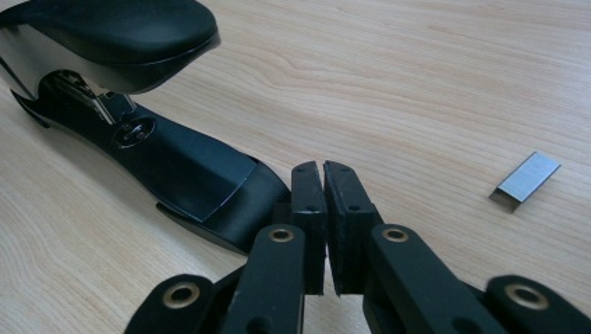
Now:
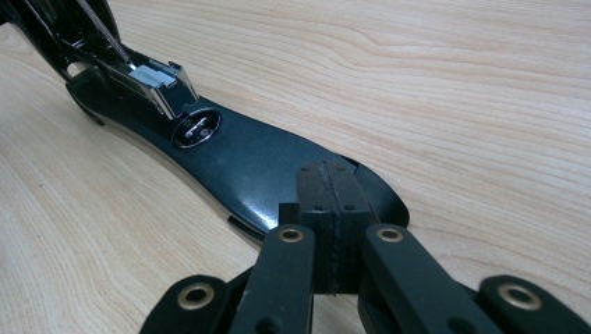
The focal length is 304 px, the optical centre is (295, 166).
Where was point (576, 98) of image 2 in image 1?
[425, 117]
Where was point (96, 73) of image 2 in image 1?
[45, 83]
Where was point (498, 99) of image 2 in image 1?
[374, 116]
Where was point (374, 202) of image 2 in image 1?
[266, 189]
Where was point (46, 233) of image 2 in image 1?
out of view
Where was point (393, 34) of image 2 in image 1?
[308, 60]
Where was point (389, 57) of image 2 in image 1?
[302, 79]
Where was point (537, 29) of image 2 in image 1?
[411, 64]
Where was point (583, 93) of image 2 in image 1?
[429, 114]
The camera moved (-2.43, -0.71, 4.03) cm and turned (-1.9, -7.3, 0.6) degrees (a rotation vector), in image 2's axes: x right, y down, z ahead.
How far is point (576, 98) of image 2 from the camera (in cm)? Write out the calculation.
Match in image 1: (425, 117)
Lens distortion: small
Corrected for the turn = (425, 117) rotated by (1.9, 7.3, -0.6) degrees = (474, 101)
Disparity in x = 474 - 576 = -102 px
Pixels from centre = 474 - 295 = 179 px
Depth = (focal length × move right - pixels from centre × move ahead) / disparity = (304 × (-2.43) - 179 × 4.03) / (-102) = (-738.72 - 721.37) / (-102) = -1460.09 / (-102) = 14.3 cm
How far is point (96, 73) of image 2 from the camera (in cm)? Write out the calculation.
Match in image 1: (45, 83)
Lens distortion: small
Corrected for the turn = (45, 83) rotated by (1.9, 7.3, -0.6) degrees = (101, 82)
Disparity in y = 82 - 73 = 9 px, too small to triangulate
Estimated depth ≈ 17.2 cm
